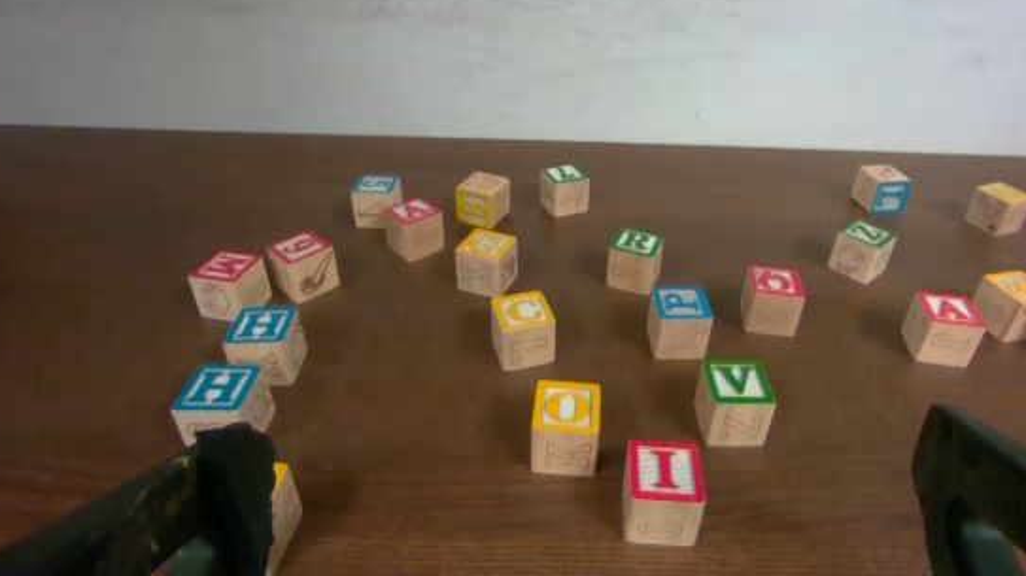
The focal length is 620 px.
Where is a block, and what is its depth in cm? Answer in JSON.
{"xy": [664, 474], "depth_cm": 25.4}
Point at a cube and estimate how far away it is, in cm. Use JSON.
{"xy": [227, 282], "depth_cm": 36.1}
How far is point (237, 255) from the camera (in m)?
0.38
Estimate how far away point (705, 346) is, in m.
0.35
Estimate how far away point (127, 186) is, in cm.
50.9
